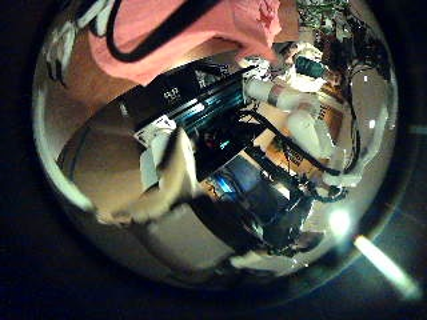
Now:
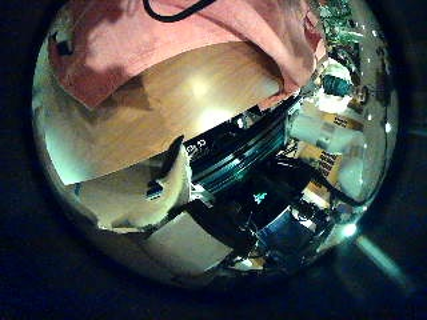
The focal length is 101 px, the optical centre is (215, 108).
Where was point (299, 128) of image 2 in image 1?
[254, 89]
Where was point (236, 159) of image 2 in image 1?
[200, 104]
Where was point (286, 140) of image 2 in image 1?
[245, 99]
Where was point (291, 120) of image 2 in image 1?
[247, 82]
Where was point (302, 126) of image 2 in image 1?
[256, 87]
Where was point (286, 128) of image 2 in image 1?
[243, 88]
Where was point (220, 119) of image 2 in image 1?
[180, 63]
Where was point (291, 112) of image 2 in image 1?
[247, 76]
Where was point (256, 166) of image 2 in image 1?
[219, 115]
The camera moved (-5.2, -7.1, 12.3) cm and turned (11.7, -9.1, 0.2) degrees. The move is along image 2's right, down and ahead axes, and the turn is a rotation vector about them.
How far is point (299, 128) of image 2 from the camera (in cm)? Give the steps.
Same point in image 1: (254, 89)
Lens distortion: too large to triangulate
Depth ~ 27.8 cm
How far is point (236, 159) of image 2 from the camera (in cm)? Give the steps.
Same point in image 1: (200, 104)
Lens distortion: too large to triangulate
Depth ~ 23.9 cm
